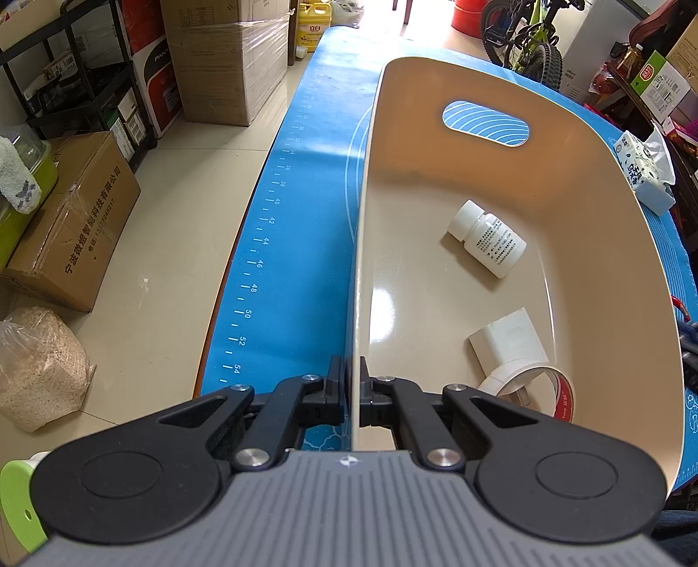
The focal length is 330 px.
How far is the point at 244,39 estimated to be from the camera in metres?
0.646

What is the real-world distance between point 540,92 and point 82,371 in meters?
1.089

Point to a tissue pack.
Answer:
(645,174)

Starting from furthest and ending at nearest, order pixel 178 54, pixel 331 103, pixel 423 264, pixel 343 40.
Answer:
pixel 178 54 → pixel 343 40 → pixel 331 103 → pixel 423 264

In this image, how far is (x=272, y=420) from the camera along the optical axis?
0.234 ft

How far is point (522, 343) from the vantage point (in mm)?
203

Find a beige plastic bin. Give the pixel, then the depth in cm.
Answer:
(610,278), 19.1 cm

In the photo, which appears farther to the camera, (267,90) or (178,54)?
(267,90)

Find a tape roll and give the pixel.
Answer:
(530,385)

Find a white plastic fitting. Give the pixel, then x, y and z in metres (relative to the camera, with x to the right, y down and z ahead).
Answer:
[508,342], at (0.109, 0.039, 0.203)

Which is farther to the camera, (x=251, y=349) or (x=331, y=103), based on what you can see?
(x=331, y=103)

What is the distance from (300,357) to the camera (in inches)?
8.47

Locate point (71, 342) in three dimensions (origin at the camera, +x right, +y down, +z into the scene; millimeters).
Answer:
(-626, 129, 526)

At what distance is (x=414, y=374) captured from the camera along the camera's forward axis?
0.701ft

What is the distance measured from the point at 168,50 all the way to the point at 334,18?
93.7 centimetres

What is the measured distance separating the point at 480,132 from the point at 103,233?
2.675ft

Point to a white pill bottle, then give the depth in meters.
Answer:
(486, 237), 0.233 meters

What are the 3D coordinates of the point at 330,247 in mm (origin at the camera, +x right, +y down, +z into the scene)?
(-15, -30, 254)

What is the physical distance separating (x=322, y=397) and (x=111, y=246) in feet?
2.772

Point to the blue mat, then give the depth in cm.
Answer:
(305, 209), 26.6 cm

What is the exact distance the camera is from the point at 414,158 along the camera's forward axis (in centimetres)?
26.8

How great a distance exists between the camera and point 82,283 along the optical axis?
57.0cm

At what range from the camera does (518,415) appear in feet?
0.236
